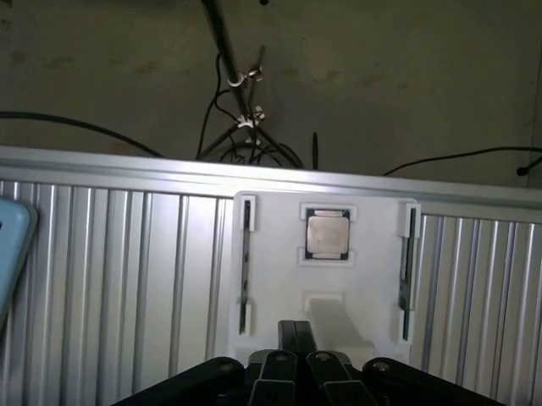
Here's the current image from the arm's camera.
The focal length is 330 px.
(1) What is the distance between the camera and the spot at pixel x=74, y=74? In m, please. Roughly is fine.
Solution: about 1.19 metres
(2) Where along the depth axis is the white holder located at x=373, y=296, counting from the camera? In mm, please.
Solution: about 356 millimetres
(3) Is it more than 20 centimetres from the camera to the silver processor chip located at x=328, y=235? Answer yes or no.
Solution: yes
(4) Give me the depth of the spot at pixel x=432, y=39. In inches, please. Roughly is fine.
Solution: about 48 inches
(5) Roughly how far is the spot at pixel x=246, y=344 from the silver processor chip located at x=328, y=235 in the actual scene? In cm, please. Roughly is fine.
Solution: about 15 centimetres
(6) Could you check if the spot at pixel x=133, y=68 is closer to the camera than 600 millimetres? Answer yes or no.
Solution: no
